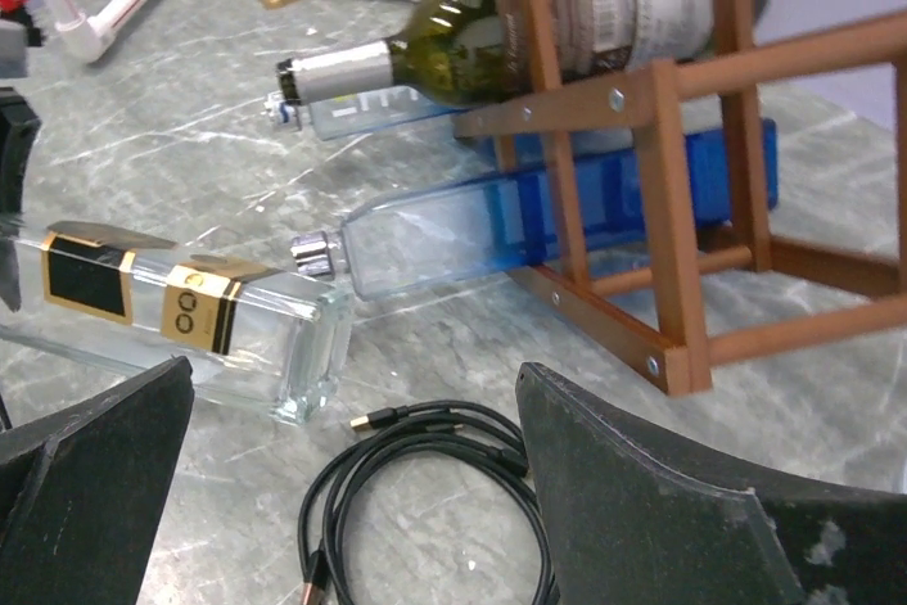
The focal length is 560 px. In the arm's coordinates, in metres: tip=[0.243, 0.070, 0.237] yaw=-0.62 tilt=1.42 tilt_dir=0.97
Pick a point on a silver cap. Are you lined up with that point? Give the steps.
Silver cap: pixel (311, 251)
Where the gripper would land, going straight down: (409, 528)
Gap right in the image ≈ -0.052 m
Gap up in the image ≈ 0.155 m
Image right, in the arm's axes = (cos(yaw), sin(yaw)) = (cos(-0.62), sin(-0.62)) = (0.814, -0.581)
Image up, in the arm's axes = (-sin(yaw), cos(yaw)) = (0.581, 0.814)
Move = gap right * image right + gap up * image up = -0.052 * (0.814, -0.581) + 0.155 * (0.581, 0.814) = (0.048, 0.156) m
New position = tip + move = (0.243, 0.070) + (0.048, 0.156) = (0.291, 0.226) m
Length of the move = sqrt(0.048^2 + 0.156^2) = 0.163 m
Lined up (within 0.02 m)? 0.163 >= 0.02, so no
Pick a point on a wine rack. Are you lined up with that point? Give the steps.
Wine rack: pixel (632, 99)
Where the gripper would land, going straight down: (409, 528)
Gap right in the image ≈ 0.098 m
Gap up in the image ≈ 0.102 m
Image right, in the arm's axes = (cos(yaw), sin(yaw)) = (cos(-0.62), sin(-0.62)) = (0.814, -0.581)
Image up, in the arm's axes = (-sin(yaw), cos(yaw)) = (0.581, 0.814)
Move = gap right * image right + gap up * image up = 0.098 * (0.814, -0.581) + 0.102 * (0.581, 0.814) = (0.139, 0.026) m
New position = tip + move = (0.243, 0.070) + (0.139, 0.026) = (0.382, 0.096) m
Length of the move = sqrt(0.139^2 + 0.026^2) = 0.141 m
Lined up (within 0.02 m)? 0.141 >= 0.02, so no
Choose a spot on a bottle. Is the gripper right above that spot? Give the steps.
Bottle: pixel (91, 292)
Where the gripper would land, going straight down: (409, 528)
Gap right in the image ≈ -0.140 m
Gap up in the image ≈ 0.083 m
Image right, in the arm's axes = (cos(yaw), sin(yaw)) = (cos(-0.62), sin(-0.62)) = (0.814, -0.581)
Image up, in the arm's axes = (-sin(yaw), cos(yaw)) = (0.581, 0.814)
Move = gap right * image right + gap up * image up = -0.140 * (0.814, -0.581) + 0.083 * (0.581, 0.814) = (-0.066, 0.149) m
New position = tip + move = (0.243, 0.070) + (-0.066, 0.149) = (0.177, 0.219) m
Length of the move = sqrt((-0.066)^2 + 0.149^2) = 0.163 m
Lined up (within 0.02 m)? 0.163 >= 0.02, so no
